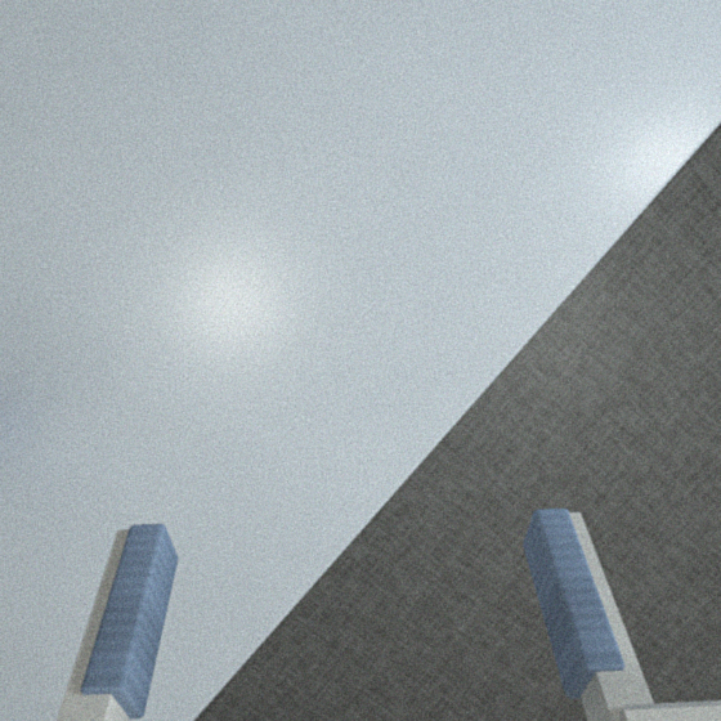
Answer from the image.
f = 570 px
**How far are the tips of the gripper jaws from the surface at (446, 267)?**
14.4cm

**Do I correct left or right to get aligned with the surface at (32, 713)?**
left

**left or right of the jaws: the surface at (262, 621)**
left

**Give the along-axis distance from the fingertip plane to the surface at (262, 621).**
5.1cm

**Tell me the distance from the viewpoint to the surface at (32, 713).**
25.0cm

